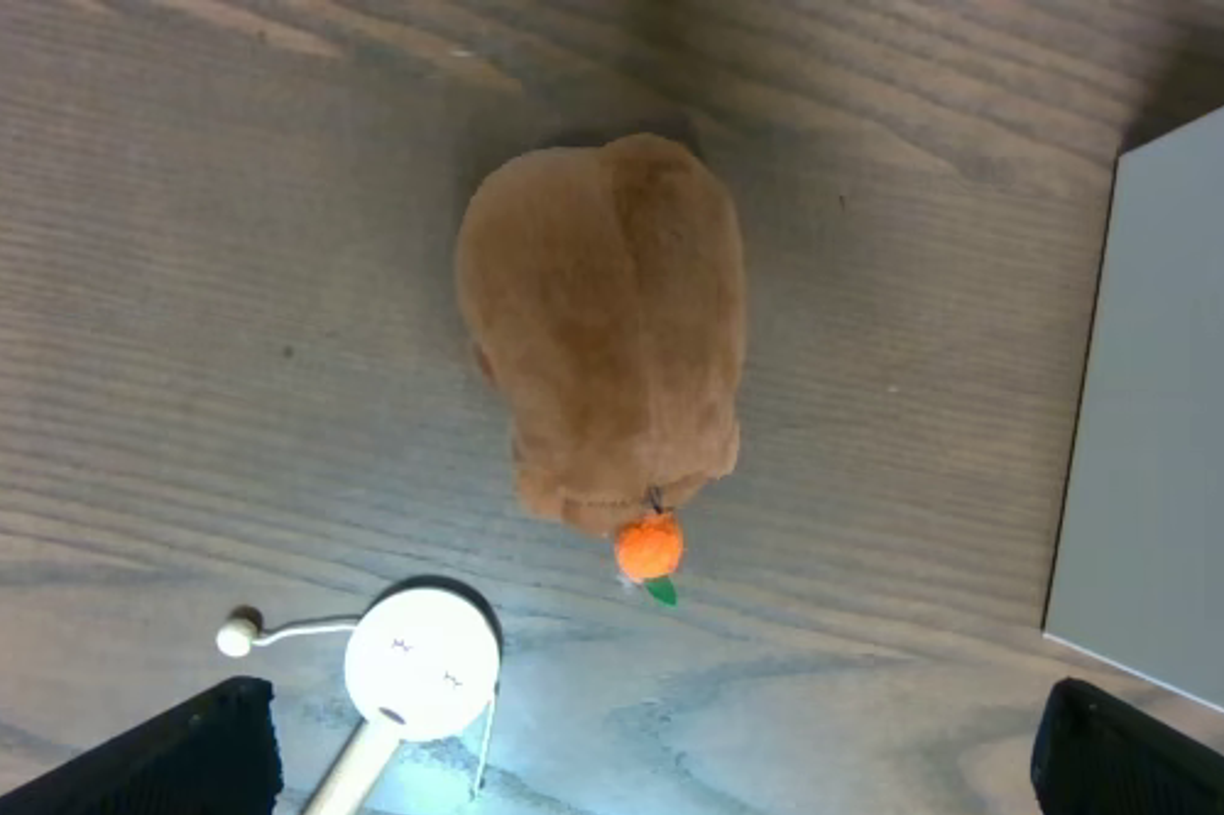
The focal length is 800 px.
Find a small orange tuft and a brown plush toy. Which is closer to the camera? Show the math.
Small orange tuft: at (647, 549), depth ~ 23.5 cm
Brown plush toy: at (603, 331), depth ~ 19.9 cm
Compare the depths: 19.9 < 23.5
Closer to the camera: brown plush toy
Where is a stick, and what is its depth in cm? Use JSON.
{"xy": [419, 662], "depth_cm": 26.8}
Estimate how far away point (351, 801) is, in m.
0.263
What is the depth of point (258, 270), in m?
0.268
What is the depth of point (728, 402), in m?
0.222
